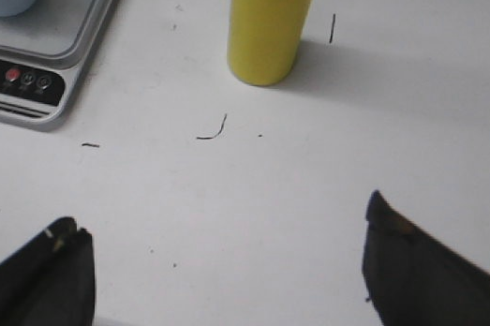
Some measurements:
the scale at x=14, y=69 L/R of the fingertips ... left
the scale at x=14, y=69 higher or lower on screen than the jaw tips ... higher
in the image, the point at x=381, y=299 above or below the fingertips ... below
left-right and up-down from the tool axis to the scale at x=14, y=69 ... 7.2 inches left and 1.2 inches down
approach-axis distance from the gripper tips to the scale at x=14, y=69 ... 11.7 inches
